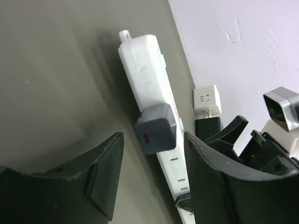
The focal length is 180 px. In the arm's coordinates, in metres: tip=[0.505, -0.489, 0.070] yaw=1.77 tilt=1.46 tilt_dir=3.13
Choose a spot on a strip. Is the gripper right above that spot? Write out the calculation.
Strip: pixel (142, 70)
Spot straight below the gripper: (153, 135)
Offset right in the image ≈ -0.021 m
Offset up in the image ≈ 0.052 m
Image right, in the arm's axes = (cos(yaw), sin(yaw)) = (cos(1.77), sin(1.77)) = (-0.198, 0.980)
Image up, in the arm's axes = (-sin(yaw), cos(yaw)) = (-0.980, -0.198)
Move = offset right × image right + offset up × image up = -0.021 × (-0.198, 0.980) + 0.052 × (-0.980, -0.198) = (-0.047, -0.031) m
New position = tip + move = (0.505, -0.489) + (-0.047, -0.031) = (0.458, -0.520) m
Distance to move = √((-0.047)² + (-0.031)²) = 0.056 m
Lined up (within 0.02 m)? 0.056 ≥ 0.02, so no
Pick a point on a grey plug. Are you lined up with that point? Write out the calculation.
Grey plug: pixel (156, 128)
Spot straight below the gripper: (153, 135)
Offset right in the image ≈ -0.009 m
Offset up in the image ≈ 0.002 m
Image right, in the arm's axes = (cos(yaw), sin(yaw)) = (cos(1.77), sin(1.77)) = (-0.198, 0.980)
Image up, in the arm's axes = (-sin(yaw), cos(yaw)) = (-0.980, -0.198)
Move = offset right × image right + offset up × image up = -0.009 × (-0.198, 0.980) + 0.002 × (-0.980, -0.198) = (0.000, -0.009) m
New position = tip + move = (0.505, -0.489) + (0.000, -0.009) = (0.505, -0.498) m
Distance to move = √(0.000² + (-0.009)²) = 0.009 m
Lined up (within 0.02 m)? 0.009 < 0.02, so yes
